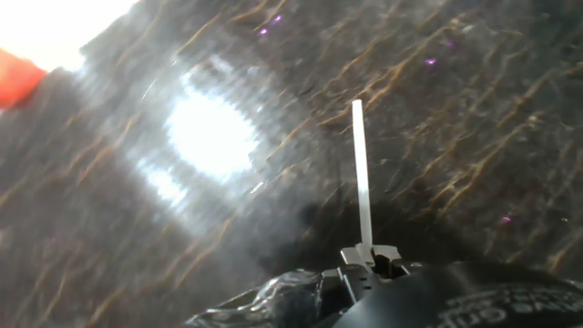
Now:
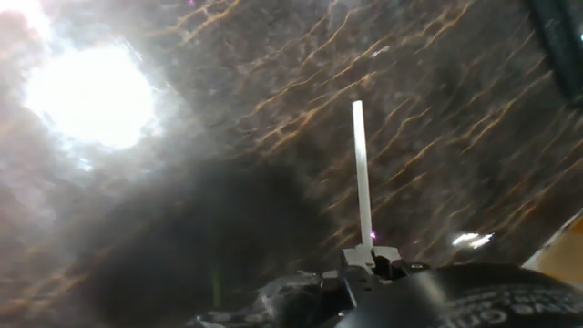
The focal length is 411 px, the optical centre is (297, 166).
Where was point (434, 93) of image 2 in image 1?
[536, 24]
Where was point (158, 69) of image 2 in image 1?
[248, 48]
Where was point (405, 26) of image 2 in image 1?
out of view
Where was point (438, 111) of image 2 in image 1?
[544, 43]
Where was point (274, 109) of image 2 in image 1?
[361, 69]
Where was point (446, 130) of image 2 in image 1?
[558, 63]
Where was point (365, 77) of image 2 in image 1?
[453, 21]
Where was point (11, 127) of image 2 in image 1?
[136, 117]
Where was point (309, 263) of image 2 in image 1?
[420, 221]
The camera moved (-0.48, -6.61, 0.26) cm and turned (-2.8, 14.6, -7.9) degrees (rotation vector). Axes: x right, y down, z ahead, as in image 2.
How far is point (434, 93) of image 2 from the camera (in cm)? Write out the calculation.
Match in image 1: (536, 24)
Lens distortion: small
With the camera's turn undone = (536, 24) rotated by (2.8, -14.6, 7.9) degrees = (430, 42)
Disparity in y = 42 - 93 = -51 px
Pixels from centre = 42 - 166 = -124 px
Depth = (focal length * move down - pixels from centre * move ahead) / disparity = (411 * (-6.61) - (-124) * 0.26) / (-51) = (-2716.71 - (-32.24)) / (-51) = -2684.47 / (-51) = 52.6 cm
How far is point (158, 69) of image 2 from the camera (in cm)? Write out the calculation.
Match in image 1: (248, 48)
Lens distortion: small
With the camera's turn undone = (248, 48) rotated by (2.8, -14.6, 7.9) degrees = (155, 4)
Disparity in y = 4 - 69 = -65 px
Pixels from centre = 4 - 166 = -162 px
Depth = (focal length * move down - pixels from centre * move ahead) / disparity = (411 * (-6.61) - (-162) * 0.26) / (-65) = (-2716.71 - (-42.12)) / (-65) = -2674.59 / (-65) = 41.1 cm
